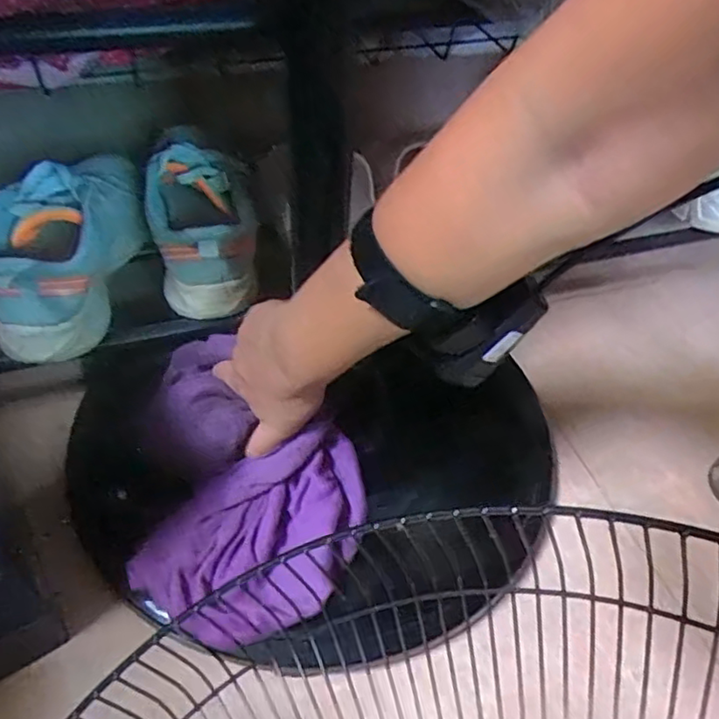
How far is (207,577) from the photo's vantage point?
0.414 metres

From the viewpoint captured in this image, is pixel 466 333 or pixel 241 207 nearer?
pixel 466 333

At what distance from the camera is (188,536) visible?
16.73 inches

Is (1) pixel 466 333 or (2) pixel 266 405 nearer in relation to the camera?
(1) pixel 466 333

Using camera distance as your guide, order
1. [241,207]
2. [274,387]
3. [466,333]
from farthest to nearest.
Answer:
[241,207] → [274,387] → [466,333]

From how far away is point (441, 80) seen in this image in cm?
48.5

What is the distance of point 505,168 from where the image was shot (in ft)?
0.806

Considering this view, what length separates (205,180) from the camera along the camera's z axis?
1.758ft

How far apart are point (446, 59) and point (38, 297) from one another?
0.348 meters

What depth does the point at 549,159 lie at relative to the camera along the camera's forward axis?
0.774ft

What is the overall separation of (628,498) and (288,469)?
29.4cm

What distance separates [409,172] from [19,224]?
34.1 cm

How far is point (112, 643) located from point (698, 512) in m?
0.468

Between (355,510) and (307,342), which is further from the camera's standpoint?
(355,510)

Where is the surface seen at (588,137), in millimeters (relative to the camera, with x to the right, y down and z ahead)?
(81, -79, 225)

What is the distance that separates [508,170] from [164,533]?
0.329m

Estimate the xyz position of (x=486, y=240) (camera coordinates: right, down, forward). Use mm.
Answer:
(54, -50, 267)

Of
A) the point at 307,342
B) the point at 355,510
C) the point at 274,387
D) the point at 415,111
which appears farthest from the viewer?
the point at 415,111

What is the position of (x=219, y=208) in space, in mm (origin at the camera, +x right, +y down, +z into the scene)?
(-125, -135, 565)

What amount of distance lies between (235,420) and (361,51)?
261 millimetres

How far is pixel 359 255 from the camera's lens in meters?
0.313

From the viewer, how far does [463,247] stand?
0.891 ft

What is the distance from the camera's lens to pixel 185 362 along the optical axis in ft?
1.688
